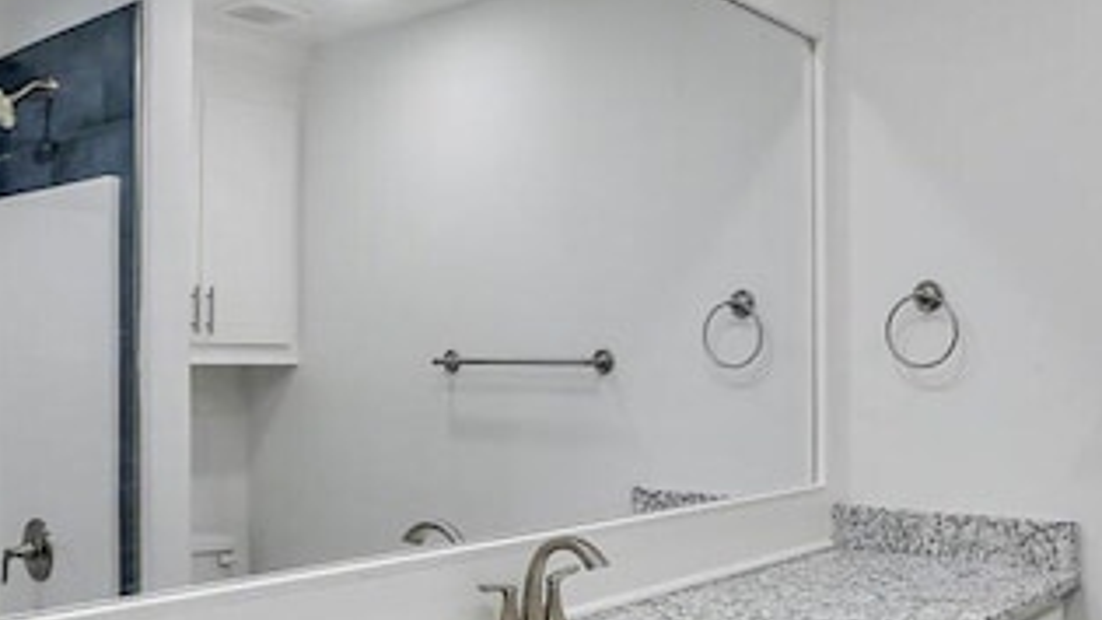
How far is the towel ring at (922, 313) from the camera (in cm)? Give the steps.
Endpoints: (922, 279), (922, 373)
Actual span ≈ 20.3 cm
Span in pixels = 373 - 279 = 94 px
Focal length ≈ 1160 px
Depth = focal length · actual span / span in pixels = 1160 · 20.3 / 94 = 250.5 cm
